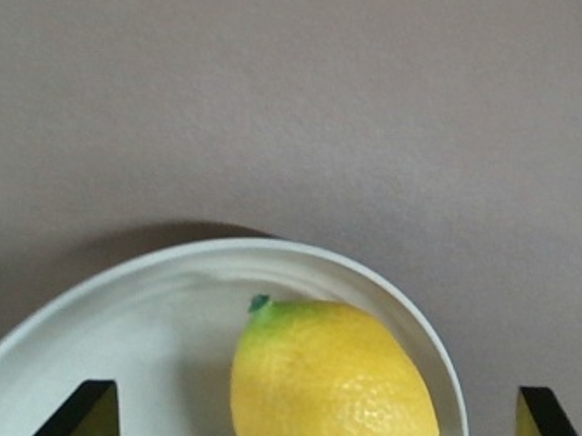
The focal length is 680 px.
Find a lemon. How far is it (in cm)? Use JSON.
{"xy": [333, 417], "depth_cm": 19.2}
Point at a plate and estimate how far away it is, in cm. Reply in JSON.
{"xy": [155, 325], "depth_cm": 22.3}
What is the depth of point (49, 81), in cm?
21.1
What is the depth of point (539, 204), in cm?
30.7
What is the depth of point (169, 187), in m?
0.23
